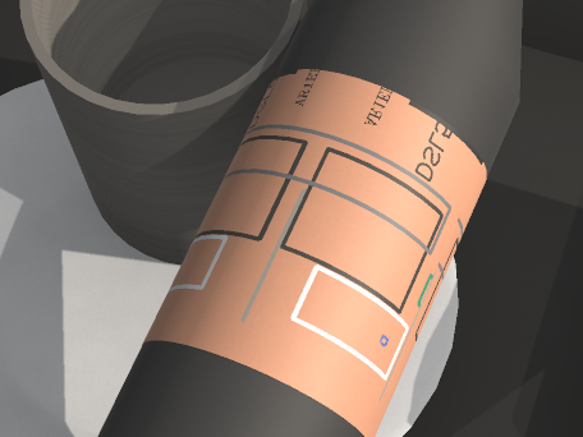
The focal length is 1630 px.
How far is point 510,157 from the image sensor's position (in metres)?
0.55

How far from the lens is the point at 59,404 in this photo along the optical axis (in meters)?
0.47

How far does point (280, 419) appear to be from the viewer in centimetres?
36.2

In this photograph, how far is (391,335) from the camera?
0.38 m

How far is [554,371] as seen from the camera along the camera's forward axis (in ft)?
1.62

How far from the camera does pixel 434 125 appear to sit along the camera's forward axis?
1.273 ft

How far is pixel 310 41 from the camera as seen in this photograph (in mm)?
403

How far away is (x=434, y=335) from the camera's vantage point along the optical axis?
0.48m
